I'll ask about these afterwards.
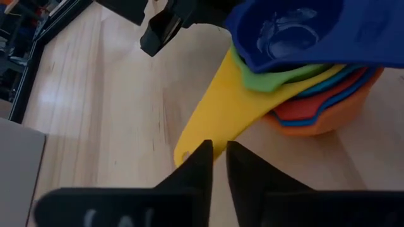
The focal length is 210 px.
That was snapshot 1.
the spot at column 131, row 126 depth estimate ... 25 cm
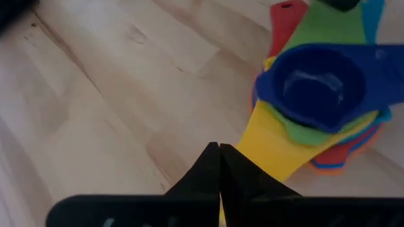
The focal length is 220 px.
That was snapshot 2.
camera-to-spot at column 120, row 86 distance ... 27 cm
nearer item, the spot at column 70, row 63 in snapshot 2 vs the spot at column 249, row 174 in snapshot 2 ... the spot at column 249, row 174 in snapshot 2
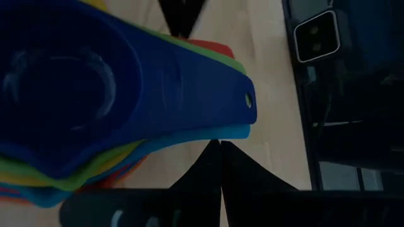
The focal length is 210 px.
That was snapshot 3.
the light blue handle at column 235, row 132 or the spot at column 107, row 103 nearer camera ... the spot at column 107, row 103
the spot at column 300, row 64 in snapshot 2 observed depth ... 14 cm
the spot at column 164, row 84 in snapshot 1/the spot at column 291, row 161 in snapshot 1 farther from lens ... the spot at column 164, row 84 in snapshot 1
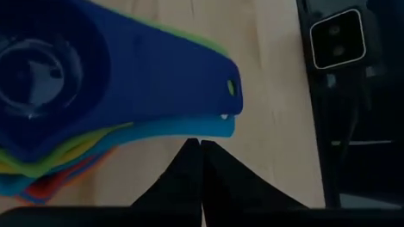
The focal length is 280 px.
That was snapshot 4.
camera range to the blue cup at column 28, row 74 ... 8 cm
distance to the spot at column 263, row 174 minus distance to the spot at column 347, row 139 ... -6 cm
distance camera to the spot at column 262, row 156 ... 23 cm
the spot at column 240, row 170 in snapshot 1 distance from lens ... 8 cm
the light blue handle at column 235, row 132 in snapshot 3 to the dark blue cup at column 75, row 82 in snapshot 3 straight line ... 8 cm
